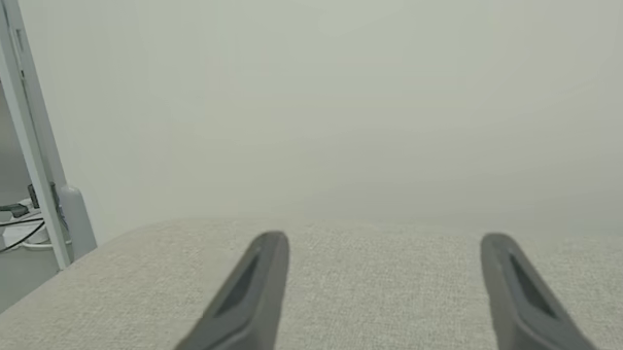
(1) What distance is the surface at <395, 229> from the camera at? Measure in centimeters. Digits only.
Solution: 46.5
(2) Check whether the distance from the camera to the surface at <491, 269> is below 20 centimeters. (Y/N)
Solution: Y
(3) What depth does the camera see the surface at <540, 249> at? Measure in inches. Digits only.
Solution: 15.6
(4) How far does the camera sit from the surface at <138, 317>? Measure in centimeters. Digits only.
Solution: 36.6
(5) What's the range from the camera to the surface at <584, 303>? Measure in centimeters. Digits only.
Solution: 31.4
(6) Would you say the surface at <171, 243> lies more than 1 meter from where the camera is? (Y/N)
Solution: N
